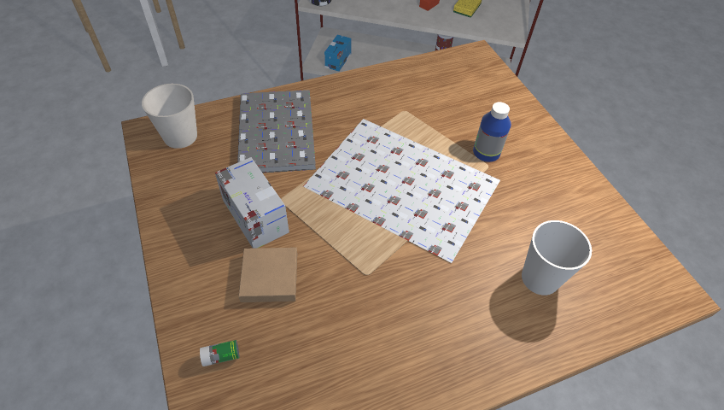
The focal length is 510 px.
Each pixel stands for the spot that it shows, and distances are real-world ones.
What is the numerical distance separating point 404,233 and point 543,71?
83.44 inches

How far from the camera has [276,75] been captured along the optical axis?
2565 millimetres

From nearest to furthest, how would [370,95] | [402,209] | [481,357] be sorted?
1. [481,357]
2. [402,209]
3. [370,95]

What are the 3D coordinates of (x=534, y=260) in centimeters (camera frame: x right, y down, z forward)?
(25.3, 8.1, 75.4)

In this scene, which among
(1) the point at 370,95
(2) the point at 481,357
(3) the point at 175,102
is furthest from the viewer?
(1) the point at 370,95

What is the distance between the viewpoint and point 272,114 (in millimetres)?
1014

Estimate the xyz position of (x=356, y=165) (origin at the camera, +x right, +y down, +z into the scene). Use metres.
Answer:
(-0.010, -0.074, 0.958)

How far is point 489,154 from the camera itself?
0.958 m

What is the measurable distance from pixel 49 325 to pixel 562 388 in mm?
1723

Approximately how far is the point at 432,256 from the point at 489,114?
27.9cm

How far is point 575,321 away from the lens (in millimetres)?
783

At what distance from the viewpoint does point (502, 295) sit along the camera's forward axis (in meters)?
0.806

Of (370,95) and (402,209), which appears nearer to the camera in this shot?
(402,209)

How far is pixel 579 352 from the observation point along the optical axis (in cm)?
75.3

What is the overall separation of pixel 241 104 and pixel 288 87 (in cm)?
11.5

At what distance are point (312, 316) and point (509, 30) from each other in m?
1.482

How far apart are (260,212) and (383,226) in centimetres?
21.2

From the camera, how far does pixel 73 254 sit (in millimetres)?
1909

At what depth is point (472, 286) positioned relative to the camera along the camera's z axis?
2.670 feet

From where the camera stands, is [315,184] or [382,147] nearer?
[315,184]

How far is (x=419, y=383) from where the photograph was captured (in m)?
0.719

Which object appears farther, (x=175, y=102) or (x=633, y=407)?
(x=633, y=407)

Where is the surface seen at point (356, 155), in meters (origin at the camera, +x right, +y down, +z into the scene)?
(-0.011, -0.095, 0.974)
